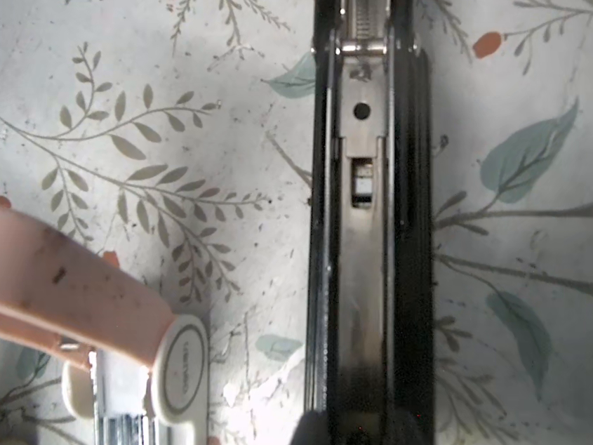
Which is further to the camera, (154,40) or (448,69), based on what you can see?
(154,40)

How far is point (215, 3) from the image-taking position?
0.146 meters

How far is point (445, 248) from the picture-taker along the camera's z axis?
0.129 metres

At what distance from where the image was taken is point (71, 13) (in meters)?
0.160

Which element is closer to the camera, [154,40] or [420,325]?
[420,325]

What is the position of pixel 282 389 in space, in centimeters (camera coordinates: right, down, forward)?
(-0.3, 4.5, 14.4)

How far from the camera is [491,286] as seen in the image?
0.412ft

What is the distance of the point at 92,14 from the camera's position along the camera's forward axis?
0.519ft

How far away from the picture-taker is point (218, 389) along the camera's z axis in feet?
0.492

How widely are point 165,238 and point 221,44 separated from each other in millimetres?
58

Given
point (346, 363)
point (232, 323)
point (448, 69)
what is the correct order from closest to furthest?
point (346, 363), point (448, 69), point (232, 323)

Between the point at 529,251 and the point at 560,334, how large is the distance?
22 mm

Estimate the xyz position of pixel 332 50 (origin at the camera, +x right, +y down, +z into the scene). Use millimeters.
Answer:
(9, -38, 108)

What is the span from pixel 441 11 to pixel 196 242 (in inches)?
3.81

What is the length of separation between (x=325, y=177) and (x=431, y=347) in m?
0.046

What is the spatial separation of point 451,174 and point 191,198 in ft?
0.257

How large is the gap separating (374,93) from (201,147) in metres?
0.063

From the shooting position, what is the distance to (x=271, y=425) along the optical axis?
14.5 cm

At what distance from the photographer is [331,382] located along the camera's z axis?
0.105 m

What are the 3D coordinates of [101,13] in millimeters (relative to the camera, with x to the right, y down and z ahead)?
(-62, -64, 157)

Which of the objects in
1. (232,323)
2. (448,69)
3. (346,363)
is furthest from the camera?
(232,323)

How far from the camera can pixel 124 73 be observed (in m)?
0.156

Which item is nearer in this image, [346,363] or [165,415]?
[346,363]
